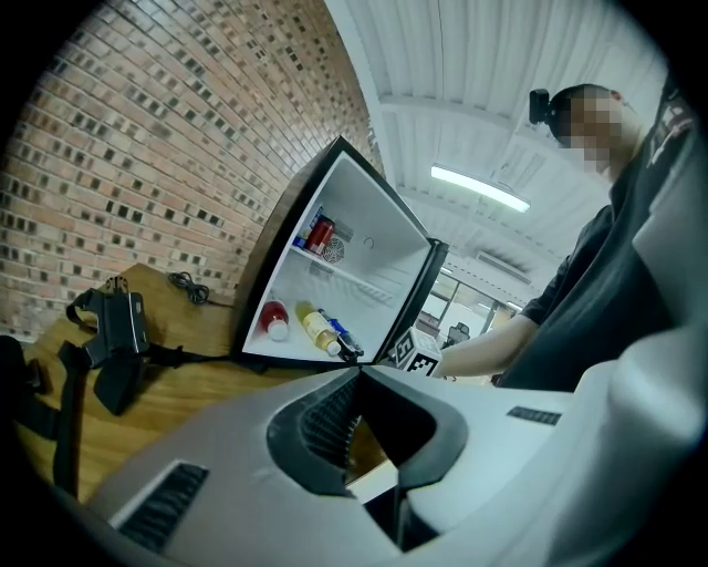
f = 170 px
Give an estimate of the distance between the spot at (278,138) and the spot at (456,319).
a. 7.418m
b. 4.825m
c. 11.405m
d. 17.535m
b
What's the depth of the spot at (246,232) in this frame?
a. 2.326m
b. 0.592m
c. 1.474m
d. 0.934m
d
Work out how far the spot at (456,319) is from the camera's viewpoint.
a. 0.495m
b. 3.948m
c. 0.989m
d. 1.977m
b
